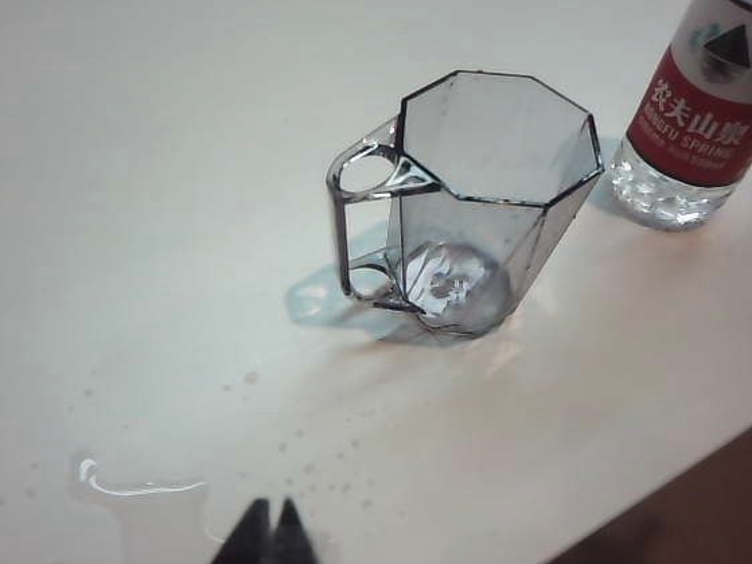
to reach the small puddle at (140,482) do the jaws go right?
No
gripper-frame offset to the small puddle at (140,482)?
Left: 7.3 centimeters, down: 12.1 centimeters and forward: 11.9 centimeters
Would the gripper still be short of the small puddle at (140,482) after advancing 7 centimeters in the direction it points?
Yes
